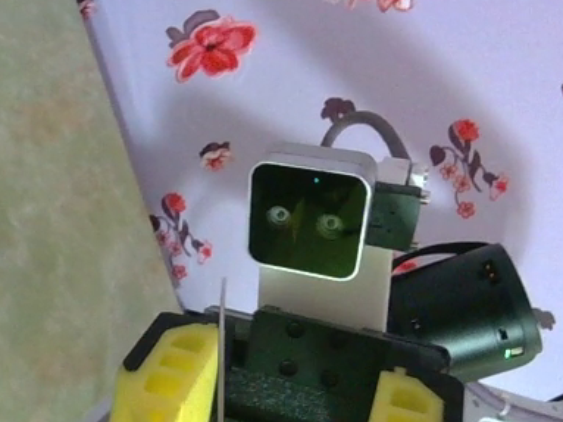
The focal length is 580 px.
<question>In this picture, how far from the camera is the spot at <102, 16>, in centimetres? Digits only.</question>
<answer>76.8</answer>
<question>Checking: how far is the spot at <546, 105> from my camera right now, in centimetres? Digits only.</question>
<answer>71.6</answer>
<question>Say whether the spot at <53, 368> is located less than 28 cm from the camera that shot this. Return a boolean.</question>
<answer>false</answer>
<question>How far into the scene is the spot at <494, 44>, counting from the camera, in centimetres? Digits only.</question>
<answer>71.7</answer>
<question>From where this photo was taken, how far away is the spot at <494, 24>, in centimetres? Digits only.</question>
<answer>71.4</answer>
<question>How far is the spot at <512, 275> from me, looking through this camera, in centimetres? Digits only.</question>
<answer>28.0</answer>
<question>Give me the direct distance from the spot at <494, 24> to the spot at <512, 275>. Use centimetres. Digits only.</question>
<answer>51.8</answer>
